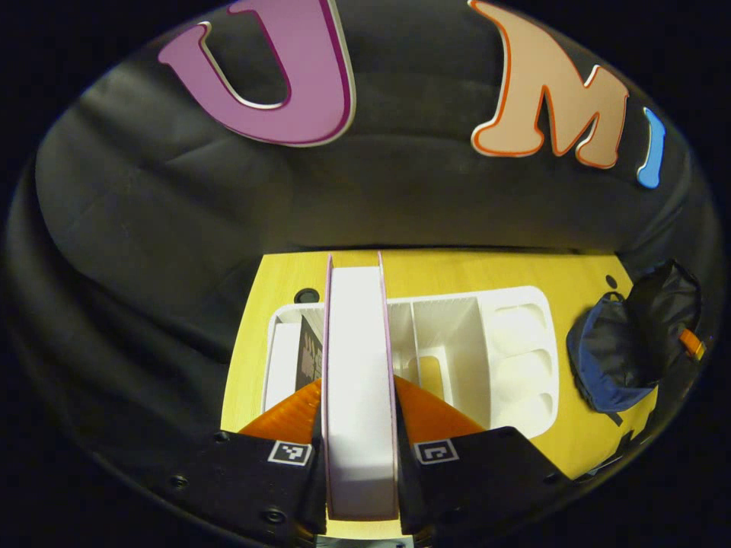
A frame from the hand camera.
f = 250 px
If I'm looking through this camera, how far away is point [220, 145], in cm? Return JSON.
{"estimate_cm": 25.3}

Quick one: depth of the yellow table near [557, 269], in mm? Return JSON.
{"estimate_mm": 501}

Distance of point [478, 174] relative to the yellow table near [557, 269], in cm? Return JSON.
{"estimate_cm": 43.3}

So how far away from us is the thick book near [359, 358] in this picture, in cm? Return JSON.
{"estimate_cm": 12.0}

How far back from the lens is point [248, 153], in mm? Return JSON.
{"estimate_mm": 273}

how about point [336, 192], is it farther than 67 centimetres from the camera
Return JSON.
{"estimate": false}

